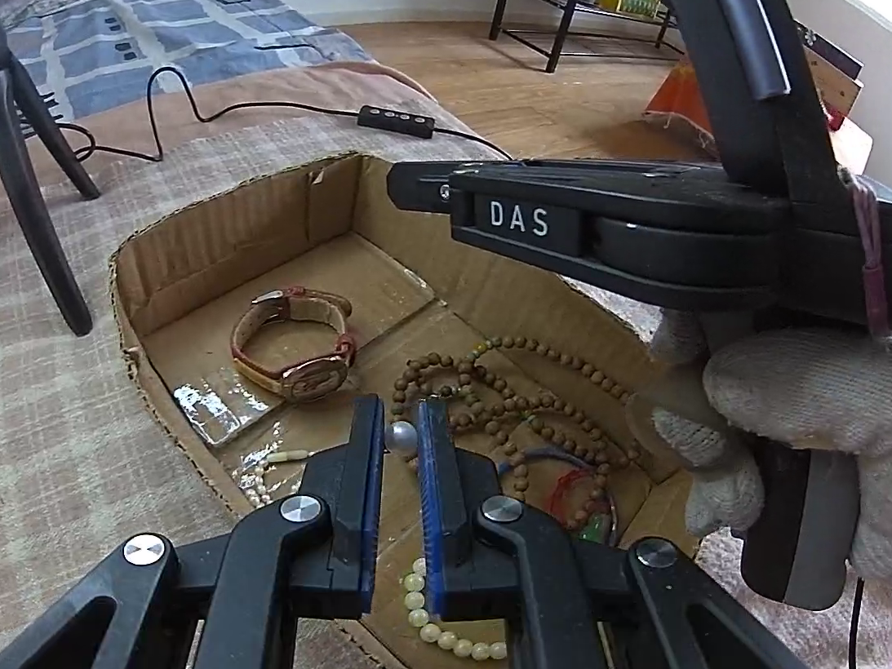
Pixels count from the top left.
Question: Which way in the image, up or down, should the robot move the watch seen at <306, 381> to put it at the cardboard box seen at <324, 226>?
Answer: up

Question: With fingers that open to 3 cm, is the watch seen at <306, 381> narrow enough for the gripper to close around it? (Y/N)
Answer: N

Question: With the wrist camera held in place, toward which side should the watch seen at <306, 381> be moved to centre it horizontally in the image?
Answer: right

